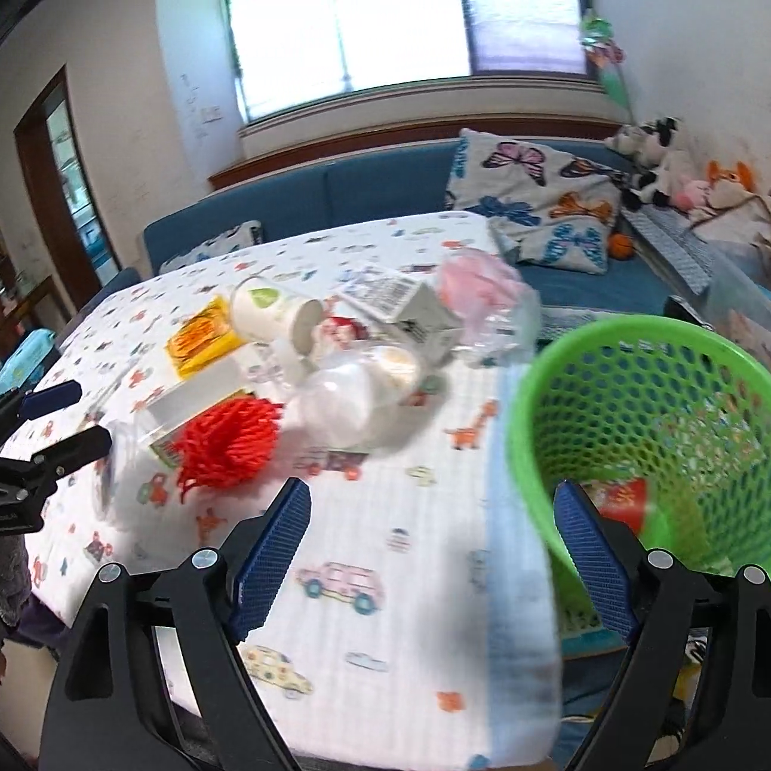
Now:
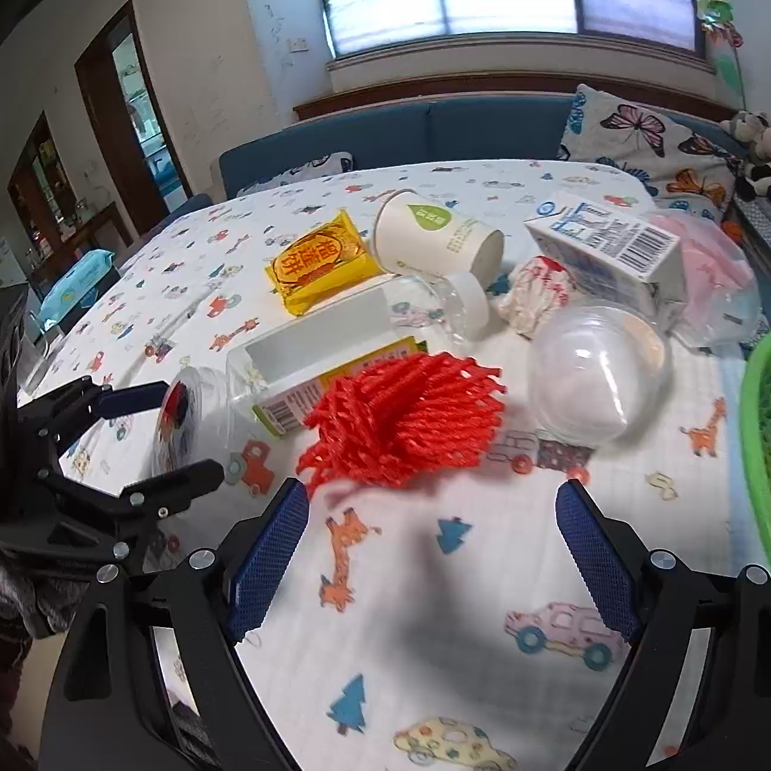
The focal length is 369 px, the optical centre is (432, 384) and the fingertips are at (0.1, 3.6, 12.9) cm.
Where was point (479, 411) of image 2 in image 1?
[268, 431]
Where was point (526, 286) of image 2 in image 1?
[320, 341]
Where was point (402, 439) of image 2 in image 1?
[228, 455]
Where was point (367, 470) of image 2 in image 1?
[205, 475]
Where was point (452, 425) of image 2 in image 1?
[254, 442]
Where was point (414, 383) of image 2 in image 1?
[233, 418]
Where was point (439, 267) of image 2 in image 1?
[271, 335]
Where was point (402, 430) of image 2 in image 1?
[229, 449]
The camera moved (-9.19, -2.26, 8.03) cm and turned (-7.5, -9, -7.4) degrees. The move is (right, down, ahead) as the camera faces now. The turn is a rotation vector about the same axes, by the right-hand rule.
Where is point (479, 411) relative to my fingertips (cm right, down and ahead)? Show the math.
Same point in image 1: (268, 431)
Lens distortion: too large to triangulate
Estimated depth ≈ 15.6 cm
Right of the camera = (x - centre x) * depth / focal length = (479 - 432) * 15.6 / 369 = 2.0 cm
Down from the camera = (y - centre y) * depth / focal length = (411 - 384) * 15.6 / 369 = 1.1 cm
Offset = (right, down, depth) - fingertips = (2.0, 1.1, 15.6) - (0.1, 3.6, 12.9) = (1.9, -2.5, 2.7) cm
Between the fingers? no
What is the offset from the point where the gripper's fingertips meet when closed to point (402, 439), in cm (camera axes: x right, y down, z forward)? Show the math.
Same point in image 1: (228, 455)
Lens distortion: too large to triangulate
Estimated depth ≈ 16.2 cm
Right of the camera = (x - centre x) * depth / focal length = (402 - 432) * 16.2 / 369 = -1.3 cm
Down from the camera = (y - centre y) * depth / focal length = (439 - 384) * 16.2 / 369 = 2.4 cm
Offset = (right, down, depth) - fingertips = (-1.3, 2.4, 16.2) - (0.1, 3.6, 12.9) = (-1.4, -1.2, 3.3) cm
Between the fingers? no
